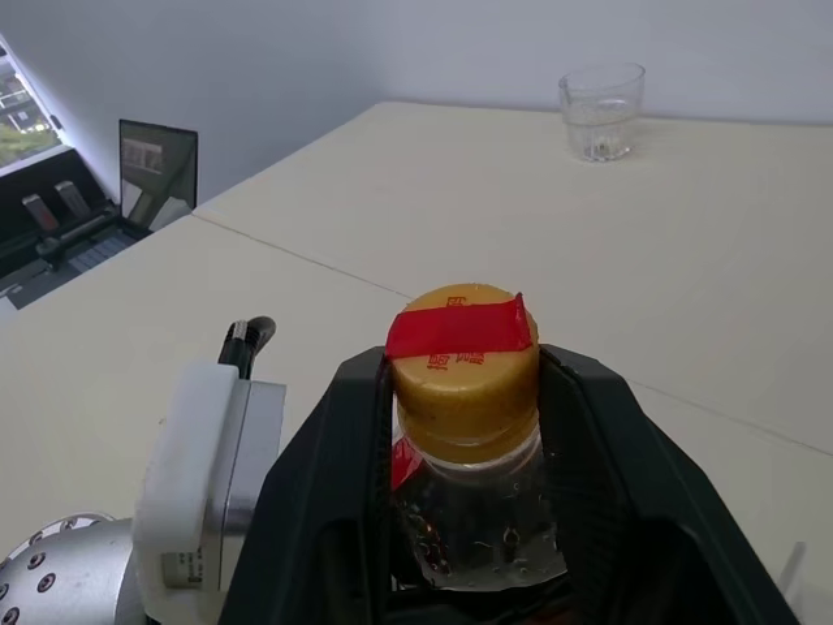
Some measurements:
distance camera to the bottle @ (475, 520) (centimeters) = 9.9
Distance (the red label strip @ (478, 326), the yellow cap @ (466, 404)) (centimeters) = 1.7
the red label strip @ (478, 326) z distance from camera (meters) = 0.094
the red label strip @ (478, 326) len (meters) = 0.026
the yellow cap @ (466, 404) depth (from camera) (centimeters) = 8.4
